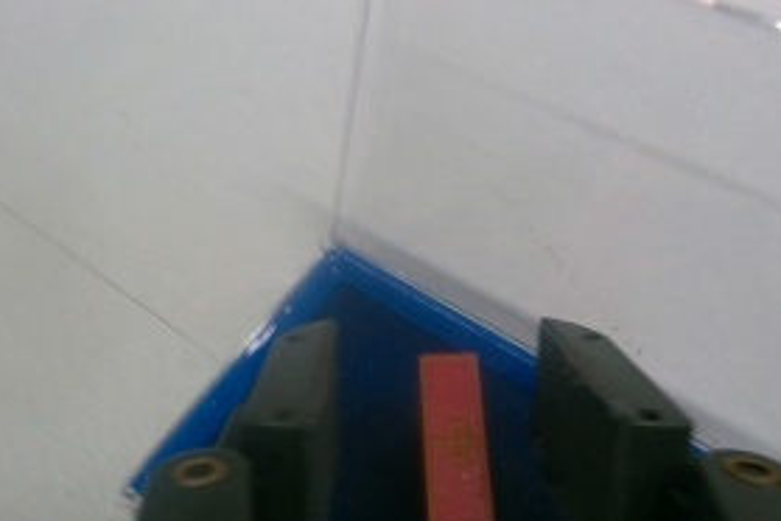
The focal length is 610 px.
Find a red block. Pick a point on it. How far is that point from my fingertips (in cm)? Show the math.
Where the fingertips would meet: at (430, 370), depth ≈ 11.2 cm
Red block: at (460, 505), depth ≈ 10.5 cm
Forward = object depth − fingertip depth = 10.5 − 11.2 = -0.7 cm
Right of the fingertips ≈ 0.5 cm
Down from the fingertips ≈ 2.3 cm
Straight-line distance = √(forward² + right² + down²) = √((-0.7)² + 0.5² + 2.3²) = 2.5 cm
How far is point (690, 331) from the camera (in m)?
0.17
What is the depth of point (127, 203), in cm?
20.5
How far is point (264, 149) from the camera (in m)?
0.21
